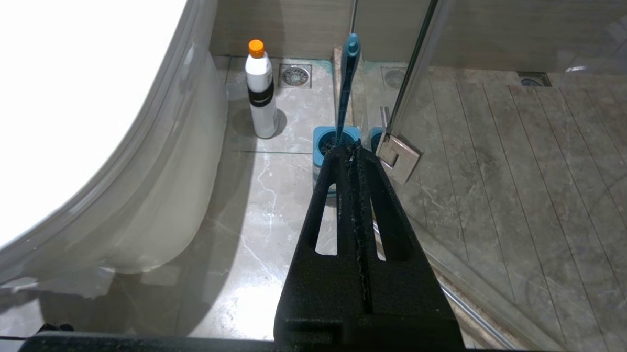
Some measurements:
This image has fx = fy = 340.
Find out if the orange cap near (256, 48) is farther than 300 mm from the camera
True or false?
true

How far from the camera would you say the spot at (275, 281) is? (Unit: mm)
689 mm

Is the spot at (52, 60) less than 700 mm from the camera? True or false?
true

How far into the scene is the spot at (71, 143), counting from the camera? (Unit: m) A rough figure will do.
0.37 m

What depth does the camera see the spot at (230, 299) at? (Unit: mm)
669 mm

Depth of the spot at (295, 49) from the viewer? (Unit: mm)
953 mm

